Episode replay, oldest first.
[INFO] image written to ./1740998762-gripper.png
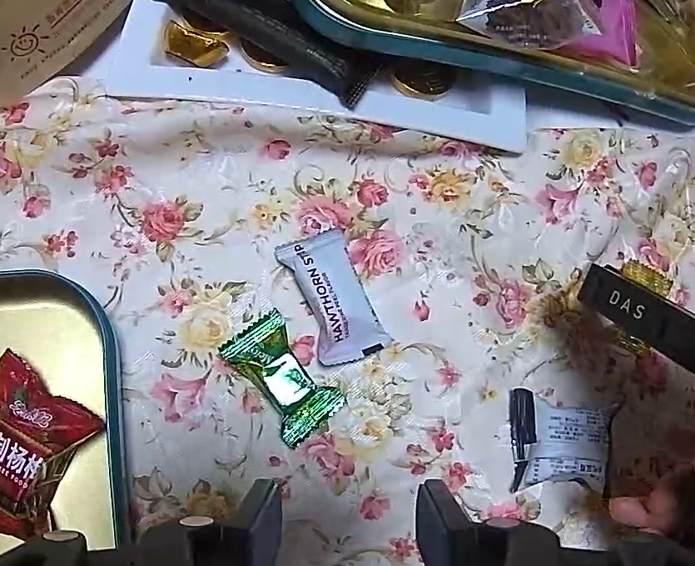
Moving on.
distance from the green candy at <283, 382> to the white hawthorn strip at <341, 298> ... 5 cm
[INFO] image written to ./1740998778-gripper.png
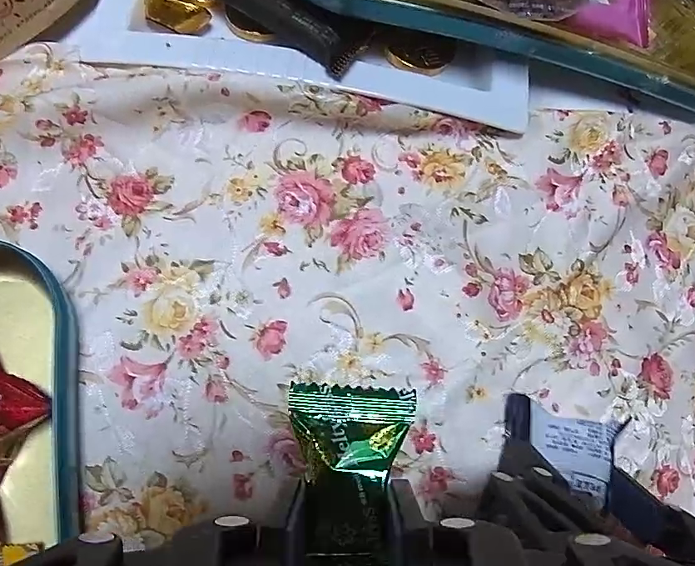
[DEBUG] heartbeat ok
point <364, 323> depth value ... 27 cm
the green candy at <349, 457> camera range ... 14 cm
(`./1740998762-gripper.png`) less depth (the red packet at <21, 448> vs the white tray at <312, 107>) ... The red packet
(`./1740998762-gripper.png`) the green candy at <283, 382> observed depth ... 27 cm
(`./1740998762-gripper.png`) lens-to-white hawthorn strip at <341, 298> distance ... 29 cm
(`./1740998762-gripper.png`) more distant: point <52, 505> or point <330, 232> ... Point <330, 232>
